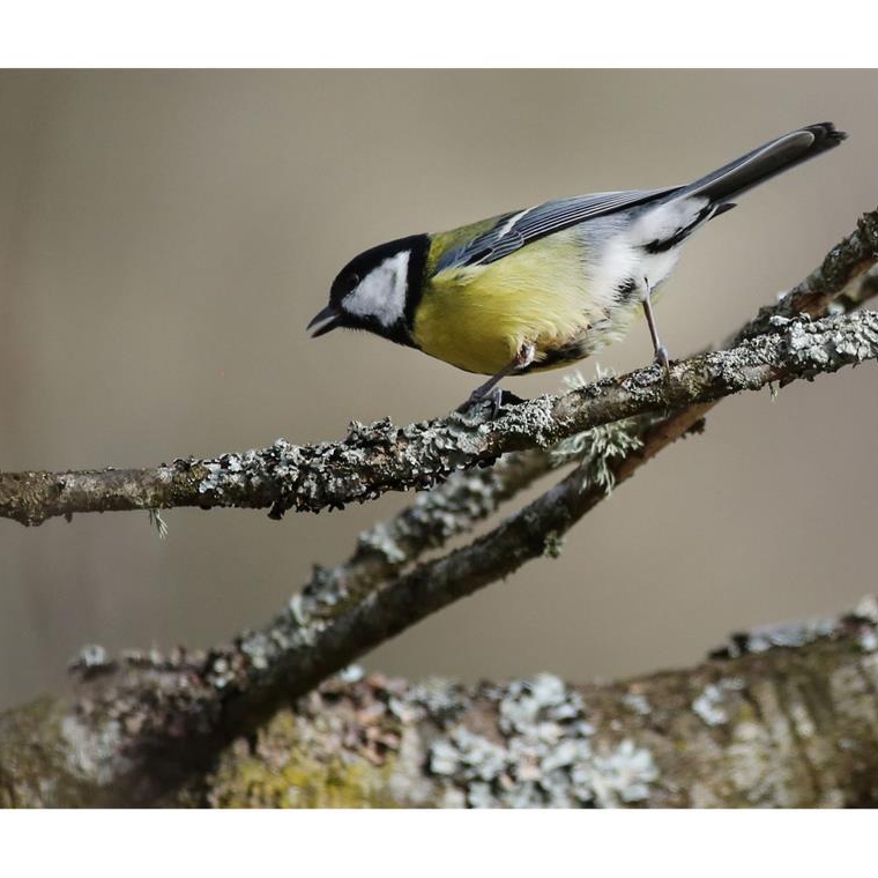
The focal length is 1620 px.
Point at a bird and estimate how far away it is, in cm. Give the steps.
Pixel: (545, 273)
Edges: (312, 336), (846, 134)
Apparent size = √((846 - 312)² + (336 - 134)²) = 571 px
Actual size ≈ 13.6 cm
Distance from the camera = focal length · actual size / apparent size = 1620 · 13.6 / 571 = 38.6 cm
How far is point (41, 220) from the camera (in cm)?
41.2
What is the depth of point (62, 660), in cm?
40.9
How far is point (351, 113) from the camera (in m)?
0.420
